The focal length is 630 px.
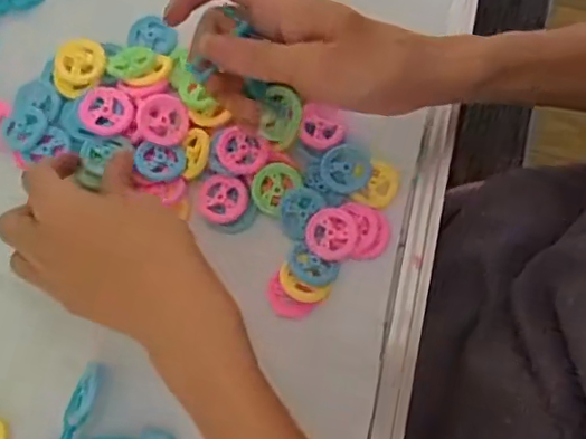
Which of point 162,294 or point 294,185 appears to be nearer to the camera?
point 162,294

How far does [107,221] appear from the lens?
1.028ft

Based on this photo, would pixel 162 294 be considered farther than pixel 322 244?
No

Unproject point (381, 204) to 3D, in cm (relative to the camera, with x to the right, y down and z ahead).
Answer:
(5.2, -0.9, 37.2)

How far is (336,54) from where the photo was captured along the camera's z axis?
30.1 cm

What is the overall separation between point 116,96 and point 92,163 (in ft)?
0.14

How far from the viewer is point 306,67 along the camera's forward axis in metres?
0.30

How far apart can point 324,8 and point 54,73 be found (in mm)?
181

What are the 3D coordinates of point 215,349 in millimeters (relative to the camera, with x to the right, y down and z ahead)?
(-36, 60, 290)

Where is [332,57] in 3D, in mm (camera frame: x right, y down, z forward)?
(19, -77, 302)

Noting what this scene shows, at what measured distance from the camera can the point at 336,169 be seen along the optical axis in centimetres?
37.4

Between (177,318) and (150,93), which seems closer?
(177,318)

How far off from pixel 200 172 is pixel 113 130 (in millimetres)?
57

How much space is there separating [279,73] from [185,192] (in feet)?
0.33

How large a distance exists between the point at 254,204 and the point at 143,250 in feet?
0.27

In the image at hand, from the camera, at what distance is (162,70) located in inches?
15.29

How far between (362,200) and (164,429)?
17.1cm

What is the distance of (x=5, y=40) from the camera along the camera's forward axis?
1.354ft

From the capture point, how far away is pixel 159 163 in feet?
1.22

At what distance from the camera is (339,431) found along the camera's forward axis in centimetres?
47.3

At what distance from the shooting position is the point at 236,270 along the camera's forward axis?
51.6 cm

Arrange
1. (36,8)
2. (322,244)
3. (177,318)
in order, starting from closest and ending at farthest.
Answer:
(177,318), (322,244), (36,8)

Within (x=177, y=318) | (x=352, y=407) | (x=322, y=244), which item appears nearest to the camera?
(x=177, y=318)
